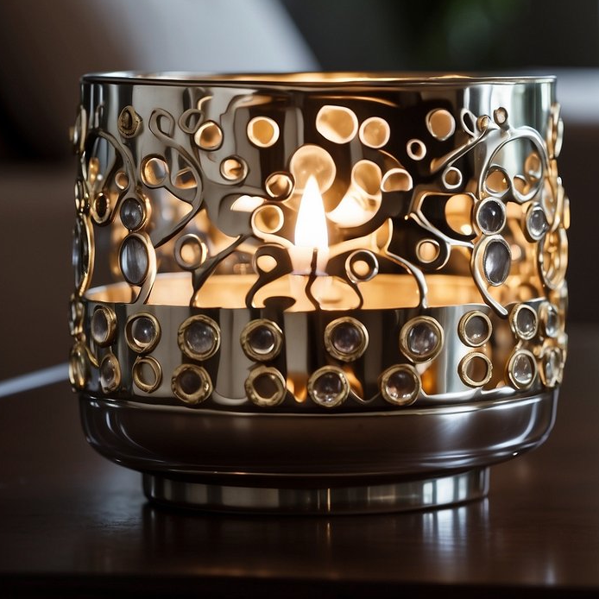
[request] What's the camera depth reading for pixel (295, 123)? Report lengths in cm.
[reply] 51.7 centimetres
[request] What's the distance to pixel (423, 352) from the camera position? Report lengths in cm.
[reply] 51.9 centimetres
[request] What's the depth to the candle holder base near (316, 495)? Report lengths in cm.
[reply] 53.5 centimetres
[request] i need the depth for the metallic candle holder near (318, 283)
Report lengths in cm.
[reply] 54.1 centimetres
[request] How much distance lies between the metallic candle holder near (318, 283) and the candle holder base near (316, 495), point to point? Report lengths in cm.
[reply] 5.3 centimetres
